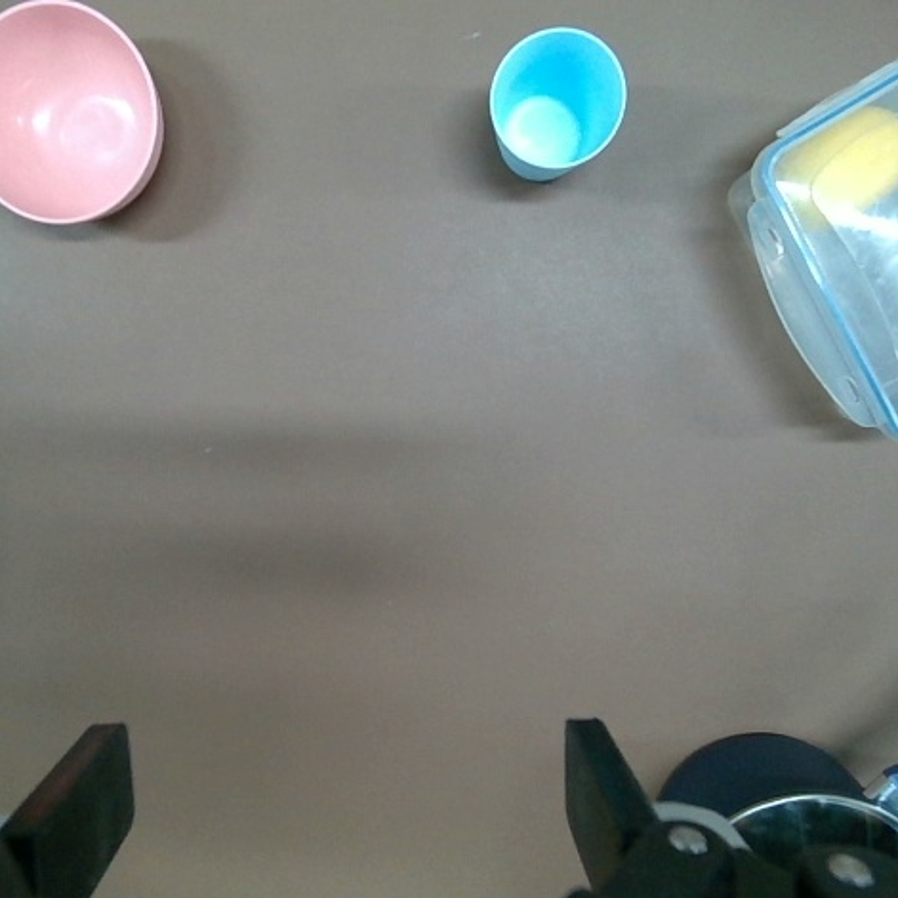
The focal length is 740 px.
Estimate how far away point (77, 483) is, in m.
0.556
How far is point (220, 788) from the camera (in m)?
0.588
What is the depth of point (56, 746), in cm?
59.3
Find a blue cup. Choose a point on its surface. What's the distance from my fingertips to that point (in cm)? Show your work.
Where the fingertips would meet: pixel (350, 729), depth ≈ 16.4 cm
Blue cup: pixel (557, 100), depth ≈ 48.3 cm
Ahead = object depth − fingertip depth = 48.3 − 16.4 = 31.9 cm
Right of the fingertips ≈ 11.5 cm
Down from the fingertips ≈ -29.7 cm
Straight-line distance = √(ahead² + right² + down²) = √(31.9² + 11.5² + (-29.7)²) = 45.1 cm
